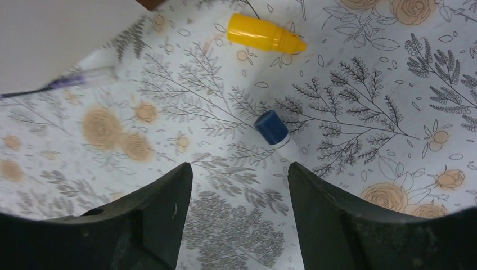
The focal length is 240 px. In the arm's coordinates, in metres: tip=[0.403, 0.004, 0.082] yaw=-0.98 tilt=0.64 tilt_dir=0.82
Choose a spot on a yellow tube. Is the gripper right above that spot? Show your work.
Yellow tube: pixel (264, 35)
Where the gripper would land: (254, 137)
Offset right in the picture ≈ 0.009 m
Offset up in the picture ≈ 0.084 m
Picture right, in the arm's axes = (cos(yaw), sin(yaw)) = (cos(-0.98), sin(-0.98)) = (0.557, -0.830)
Picture up, in the arm's axes = (-sin(yaw), cos(yaw)) = (0.830, 0.557)
Move = offset right * picture right + offset up * picture up = 0.009 * (0.557, -0.830) + 0.084 * (0.830, 0.557) = (0.075, 0.039) m
New position = tip + move = (0.403, 0.004) + (0.075, 0.039) = (0.478, 0.043) m
Distance to move = sqrt(0.075^2 + 0.039^2) = 0.085 m
Lined up (within 0.02 m)? 0.085 >= 0.02, so no
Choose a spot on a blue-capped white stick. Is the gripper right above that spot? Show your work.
Blue-capped white stick: pixel (271, 126)
Where the gripper would land: (254, 137)
Offset right in the picture ≈ 0.017 m
Offset up in the picture ≈ 0.014 m
Picture right, in the arm's axes = (cos(yaw), sin(yaw)) = (cos(-0.98), sin(-0.98)) = (0.557, -0.830)
Picture up, in the arm's axes = (-sin(yaw), cos(yaw)) = (0.830, 0.557)
Move = offset right * picture right + offset up * picture up = 0.017 * (0.557, -0.830) + 0.014 * (0.830, 0.557) = (0.021, -0.006) m
New position = tip + move = (0.403, 0.004) + (0.021, -0.006) = (0.424, -0.002) m
Distance to move = sqrt(0.021^2 + (-0.006)^2) = 0.022 m
Lined up (within 0.02 m)? 0.022 >= 0.02, so no
